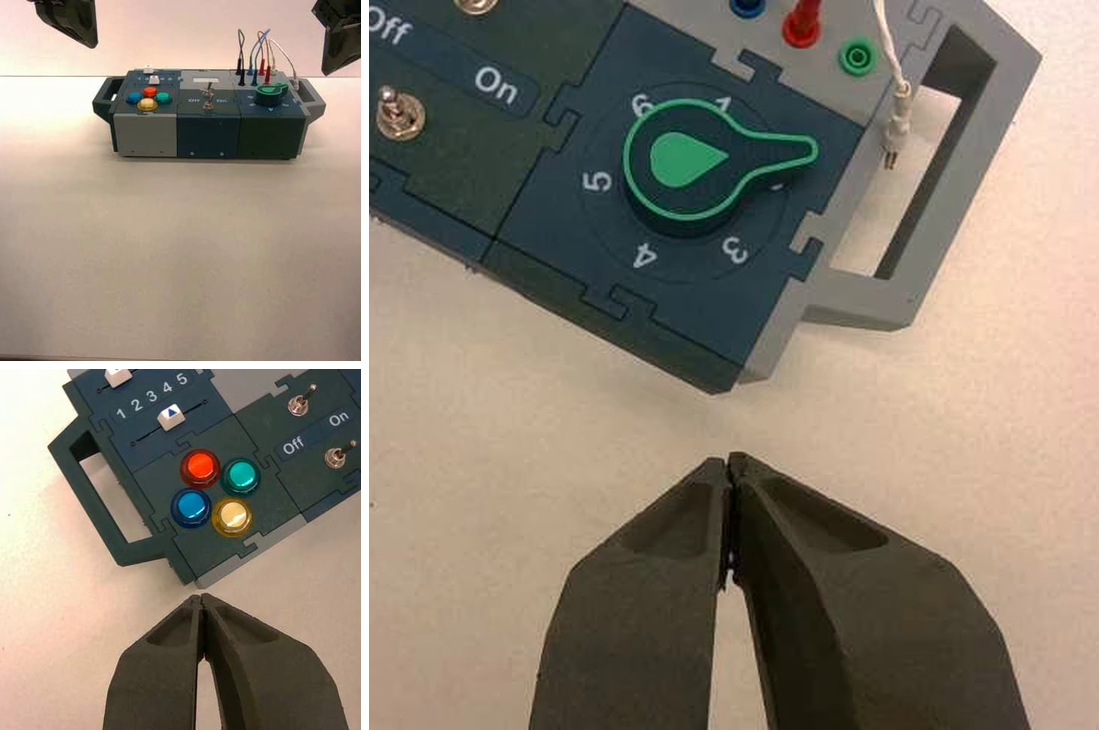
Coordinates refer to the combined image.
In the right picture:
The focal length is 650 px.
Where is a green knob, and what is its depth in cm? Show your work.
Position in the image: (698, 166)
Edge pixels: (674, 98), (742, 200)
Size in pixels = √((742 - 674)² + (200 - 98)²) = 123 px
Physical size ≈ 4.0 cm
Distance from the camera = focal length · physical size / size in pixels = 650 · 4.0 / 123 = 21.1 cm
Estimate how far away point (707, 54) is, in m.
0.23
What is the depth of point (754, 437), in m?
0.32
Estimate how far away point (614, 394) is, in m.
0.31
